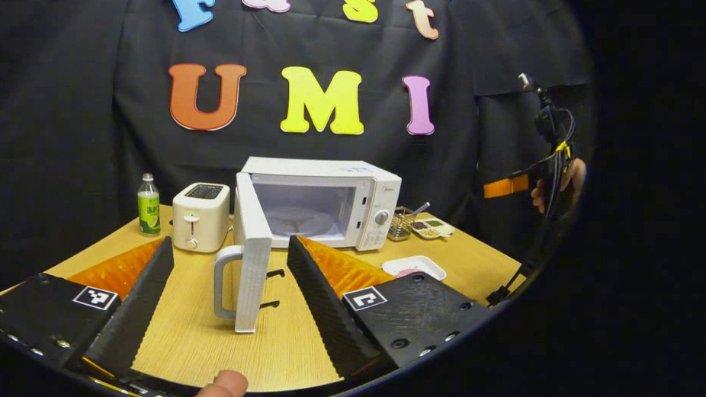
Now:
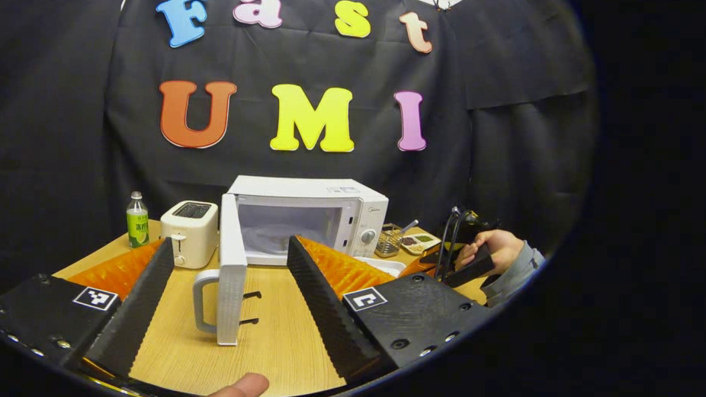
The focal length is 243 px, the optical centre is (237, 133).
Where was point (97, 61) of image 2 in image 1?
[105, 46]
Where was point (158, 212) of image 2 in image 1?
[169, 196]
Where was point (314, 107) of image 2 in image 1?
[324, 89]
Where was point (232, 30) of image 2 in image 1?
[241, 14]
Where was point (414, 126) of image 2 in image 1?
[422, 110]
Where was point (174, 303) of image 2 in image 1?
[186, 291]
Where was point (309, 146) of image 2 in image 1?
[320, 128]
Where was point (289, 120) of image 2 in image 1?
[299, 102]
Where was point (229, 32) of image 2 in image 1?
[237, 16]
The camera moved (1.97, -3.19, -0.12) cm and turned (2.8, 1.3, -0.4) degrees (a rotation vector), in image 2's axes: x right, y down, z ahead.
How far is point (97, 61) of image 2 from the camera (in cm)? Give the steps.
Match in image 1: (105, 46)
Lens distortion: too large to triangulate
Estimated depth ≈ 89.6 cm
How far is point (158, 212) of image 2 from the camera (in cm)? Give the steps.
Match in image 1: (169, 196)
Lens distortion: too large to triangulate
Estimated depth ≈ 96.2 cm
